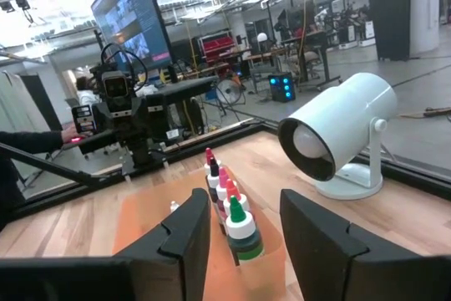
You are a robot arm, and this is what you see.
Question: will need to grip the small bottle near 245,242, how wide is it
(in millimeters)
Answer: 28

Question: How far back from the lens is the small bottle near 245,242, in millimeters?
Answer: 258

Question: Guess the length of the small bottle near 245,242. (in millimeters)
Answer: 62

